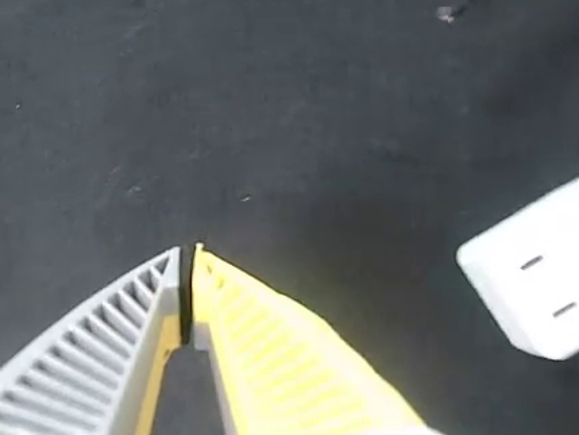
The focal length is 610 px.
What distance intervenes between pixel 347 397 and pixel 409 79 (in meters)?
0.10

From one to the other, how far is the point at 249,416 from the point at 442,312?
8.7 cm

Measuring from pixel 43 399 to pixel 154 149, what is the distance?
0.319 feet

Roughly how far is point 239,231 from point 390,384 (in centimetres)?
5.5

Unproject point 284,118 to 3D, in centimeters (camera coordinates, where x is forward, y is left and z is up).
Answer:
(16.9, 0.1, 2.7)

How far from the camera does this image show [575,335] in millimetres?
143

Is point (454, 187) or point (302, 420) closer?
point (302, 420)

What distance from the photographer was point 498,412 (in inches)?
6.46

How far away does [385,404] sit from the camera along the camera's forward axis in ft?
0.29

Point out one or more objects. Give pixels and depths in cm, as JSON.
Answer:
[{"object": "socket block", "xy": [578, 256], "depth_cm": 14.3}]

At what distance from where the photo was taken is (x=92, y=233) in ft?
0.56

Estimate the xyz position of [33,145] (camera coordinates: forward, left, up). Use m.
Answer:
(0.172, 0.075, 0.021)

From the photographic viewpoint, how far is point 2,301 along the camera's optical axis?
17.1 cm

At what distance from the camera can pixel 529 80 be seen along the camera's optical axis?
16.7cm

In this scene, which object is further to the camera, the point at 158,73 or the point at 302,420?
the point at 158,73

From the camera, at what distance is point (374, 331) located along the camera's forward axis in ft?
0.55

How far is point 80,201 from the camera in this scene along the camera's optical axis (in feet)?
0.56
